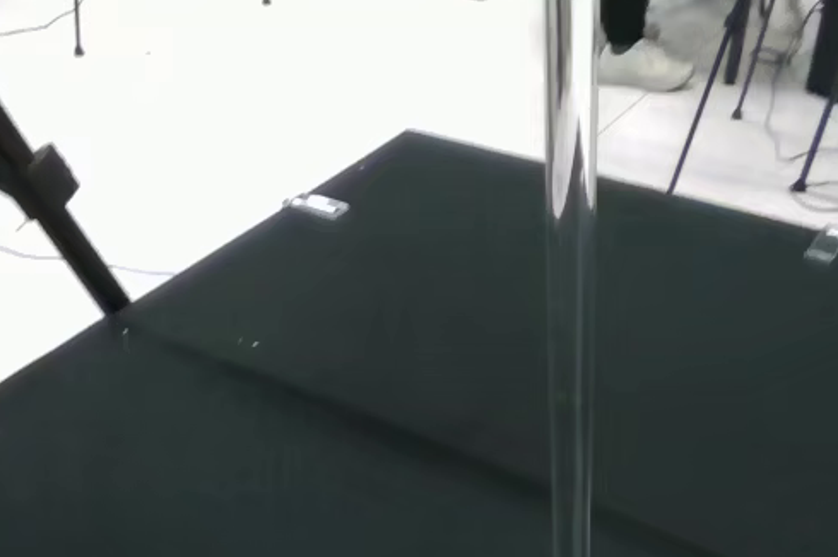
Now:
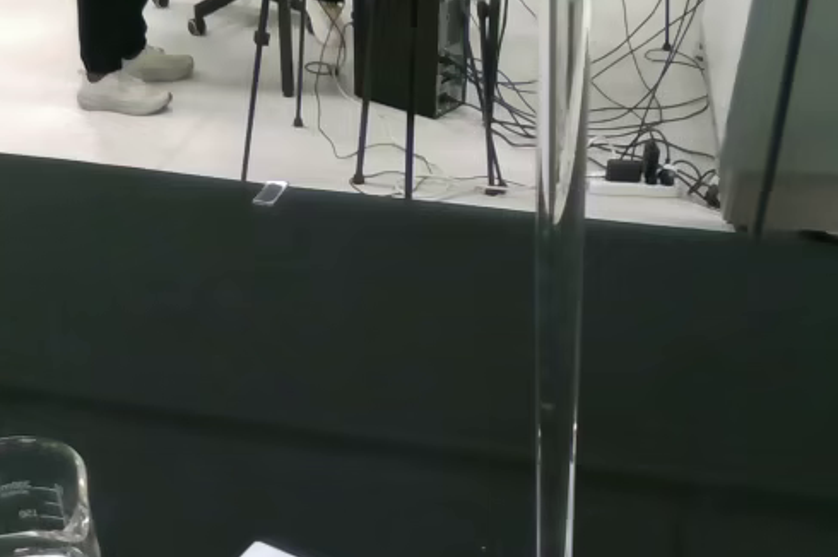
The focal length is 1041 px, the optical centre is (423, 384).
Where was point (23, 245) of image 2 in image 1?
[530, 273]
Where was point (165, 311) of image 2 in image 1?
[704, 396]
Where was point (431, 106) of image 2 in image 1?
out of view
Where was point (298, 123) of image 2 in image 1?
[737, 116]
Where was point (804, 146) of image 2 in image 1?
out of view
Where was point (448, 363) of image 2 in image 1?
out of view
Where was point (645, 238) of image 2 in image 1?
out of view
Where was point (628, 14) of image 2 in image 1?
out of view
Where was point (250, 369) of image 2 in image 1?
[828, 511]
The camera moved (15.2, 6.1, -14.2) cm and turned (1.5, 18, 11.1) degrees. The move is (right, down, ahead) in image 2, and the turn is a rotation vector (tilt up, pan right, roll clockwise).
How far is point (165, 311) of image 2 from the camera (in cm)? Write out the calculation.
Same point in image 1: (704, 396)
Lens distortion: small
Without the rotation = (704, 396) rotated by (-1.5, -18, -11.1) degrees = (372, 401)
Parallax in x = 372 - 165 = 207 px
Pixels from centre = 372 - 423 = -51 px
Depth = (focal length * move right - pixels from centre * move ahead) / parallax = (1041 * 15.2 - (-51) * (-14.2)) / 207 = (15823.2 - 724.2) / 207 = 15099 / 207 = 72.9 cm
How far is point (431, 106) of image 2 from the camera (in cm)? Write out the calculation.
Same point in image 1: out of view, so can't triangulate
Estimated depth ~ 309.9 cm
